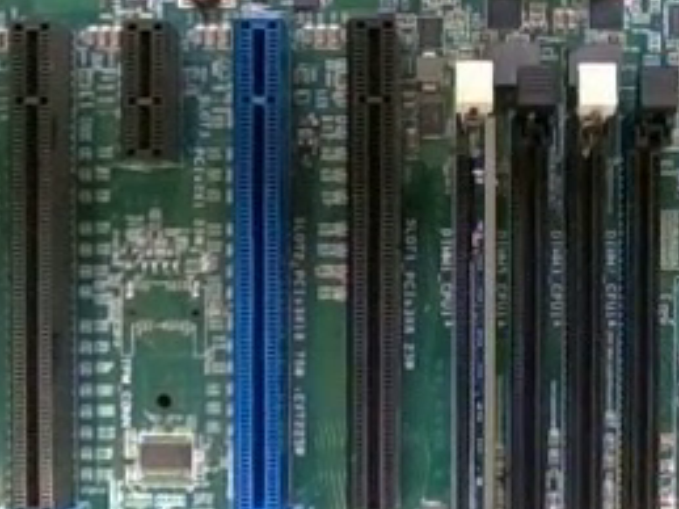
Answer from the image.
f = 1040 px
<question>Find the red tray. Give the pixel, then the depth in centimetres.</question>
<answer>Not found.</answer>
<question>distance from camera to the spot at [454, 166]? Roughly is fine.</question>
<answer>Approximately 19 cm.</answer>
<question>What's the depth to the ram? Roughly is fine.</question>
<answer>Approximately 17 cm.</answer>
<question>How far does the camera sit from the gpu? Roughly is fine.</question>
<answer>No gpu visible.</answer>
